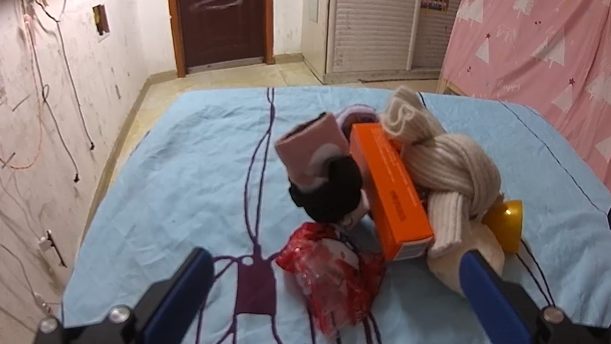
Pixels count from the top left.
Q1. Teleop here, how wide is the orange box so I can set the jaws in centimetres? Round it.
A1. 3 cm wide.

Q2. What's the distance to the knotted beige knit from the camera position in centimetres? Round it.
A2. It's roughly 17 cm from the lens.

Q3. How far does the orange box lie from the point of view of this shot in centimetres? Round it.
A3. It's about 15 cm away.

